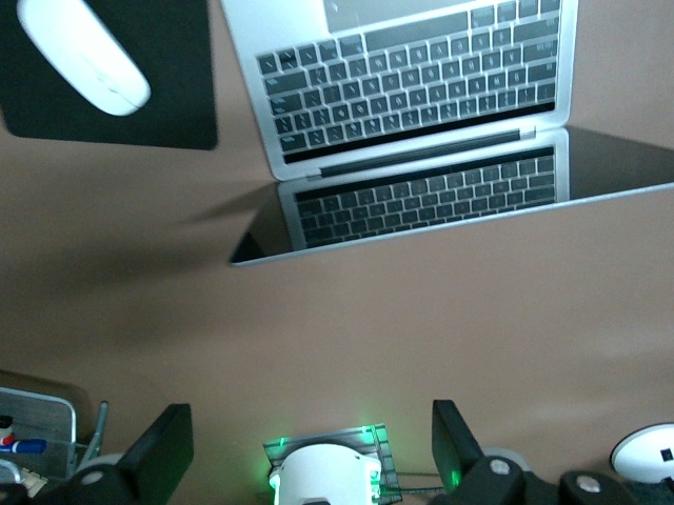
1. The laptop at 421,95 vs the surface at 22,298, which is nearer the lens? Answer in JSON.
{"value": "laptop at 421,95"}
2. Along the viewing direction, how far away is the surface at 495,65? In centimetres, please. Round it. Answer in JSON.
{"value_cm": 38}
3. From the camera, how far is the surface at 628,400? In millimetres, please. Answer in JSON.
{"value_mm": 610}
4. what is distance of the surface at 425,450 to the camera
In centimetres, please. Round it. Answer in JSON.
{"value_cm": 66}
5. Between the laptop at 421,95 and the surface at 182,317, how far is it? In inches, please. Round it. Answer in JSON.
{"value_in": 15}
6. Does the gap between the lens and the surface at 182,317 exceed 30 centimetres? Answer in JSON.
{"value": true}
